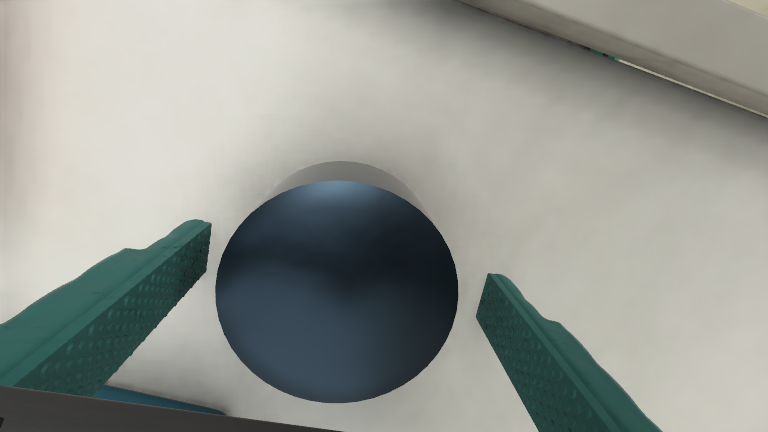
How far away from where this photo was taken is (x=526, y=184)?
0.235 m

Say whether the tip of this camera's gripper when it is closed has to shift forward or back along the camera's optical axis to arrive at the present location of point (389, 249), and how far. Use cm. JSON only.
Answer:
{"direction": "back", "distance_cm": 4.9}

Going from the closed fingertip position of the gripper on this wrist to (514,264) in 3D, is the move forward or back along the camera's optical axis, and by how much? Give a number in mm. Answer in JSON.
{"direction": "forward", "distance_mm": 40}

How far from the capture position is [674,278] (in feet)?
0.836

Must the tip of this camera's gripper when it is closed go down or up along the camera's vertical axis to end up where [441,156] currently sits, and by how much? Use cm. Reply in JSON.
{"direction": "up", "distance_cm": 5.7}

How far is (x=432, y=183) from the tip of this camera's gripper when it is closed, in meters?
0.065

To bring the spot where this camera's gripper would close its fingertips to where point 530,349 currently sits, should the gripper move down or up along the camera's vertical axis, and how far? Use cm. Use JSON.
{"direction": "down", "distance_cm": 2.1}

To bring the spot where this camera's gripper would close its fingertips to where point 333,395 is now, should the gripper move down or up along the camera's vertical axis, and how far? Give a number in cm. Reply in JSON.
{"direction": "down", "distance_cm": 4.4}

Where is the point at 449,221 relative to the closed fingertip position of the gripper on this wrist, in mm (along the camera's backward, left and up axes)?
(-31, -51, 23)

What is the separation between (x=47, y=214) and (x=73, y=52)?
82 mm

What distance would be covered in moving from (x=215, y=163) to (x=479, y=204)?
0.139m

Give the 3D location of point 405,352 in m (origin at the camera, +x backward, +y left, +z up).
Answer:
(-0.168, -0.008, -0.052)

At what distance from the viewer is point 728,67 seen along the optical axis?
0.642 ft

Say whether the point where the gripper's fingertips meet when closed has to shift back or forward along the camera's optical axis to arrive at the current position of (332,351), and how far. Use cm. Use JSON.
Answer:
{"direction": "back", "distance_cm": 4.0}

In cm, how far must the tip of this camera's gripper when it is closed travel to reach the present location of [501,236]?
8.9

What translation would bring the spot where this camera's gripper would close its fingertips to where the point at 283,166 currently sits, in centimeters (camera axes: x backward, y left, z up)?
(-1.8, 3.5, 5.1)

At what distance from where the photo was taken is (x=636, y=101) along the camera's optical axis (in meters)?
0.227

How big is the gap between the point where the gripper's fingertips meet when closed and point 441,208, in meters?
0.063

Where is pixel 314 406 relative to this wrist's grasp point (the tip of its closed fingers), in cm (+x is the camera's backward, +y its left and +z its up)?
(-5.6, 2.5, -8.7)

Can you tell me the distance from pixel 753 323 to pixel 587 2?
223 mm
